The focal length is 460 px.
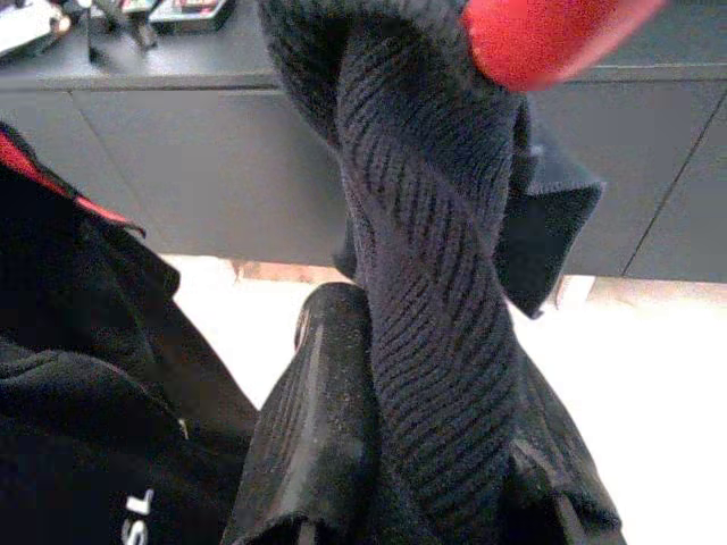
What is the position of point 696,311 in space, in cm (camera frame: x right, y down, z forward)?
(65.4, 7.4, 91.0)

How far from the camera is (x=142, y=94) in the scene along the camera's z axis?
22.19 inches

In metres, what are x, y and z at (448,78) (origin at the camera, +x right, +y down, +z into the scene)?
(0.010, -0.024, 0.057)

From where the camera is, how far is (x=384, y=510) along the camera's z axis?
2.20 inches

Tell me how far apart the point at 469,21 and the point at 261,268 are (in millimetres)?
1065

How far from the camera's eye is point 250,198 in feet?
2.233

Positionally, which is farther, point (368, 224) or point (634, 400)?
point (634, 400)

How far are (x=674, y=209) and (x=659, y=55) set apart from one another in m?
0.219

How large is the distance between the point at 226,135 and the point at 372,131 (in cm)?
58.4

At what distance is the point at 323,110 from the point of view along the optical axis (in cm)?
6.4

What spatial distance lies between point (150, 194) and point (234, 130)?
225 millimetres

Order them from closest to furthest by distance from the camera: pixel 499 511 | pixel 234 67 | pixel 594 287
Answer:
pixel 499 511, pixel 234 67, pixel 594 287

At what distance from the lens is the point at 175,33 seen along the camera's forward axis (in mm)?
610

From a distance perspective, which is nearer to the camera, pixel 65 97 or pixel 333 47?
pixel 333 47

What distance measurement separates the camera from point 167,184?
69.0cm

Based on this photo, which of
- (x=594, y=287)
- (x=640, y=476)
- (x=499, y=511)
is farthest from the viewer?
(x=594, y=287)

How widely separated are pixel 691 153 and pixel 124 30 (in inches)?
28.40

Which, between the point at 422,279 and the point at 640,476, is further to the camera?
the point at 640,476

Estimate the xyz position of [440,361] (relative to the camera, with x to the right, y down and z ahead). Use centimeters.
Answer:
(0.9, 1.1, 5.7)

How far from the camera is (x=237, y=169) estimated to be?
0.637 meters

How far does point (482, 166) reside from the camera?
0.204ft

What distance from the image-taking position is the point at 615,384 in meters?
0.842

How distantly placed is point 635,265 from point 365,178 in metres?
0.751
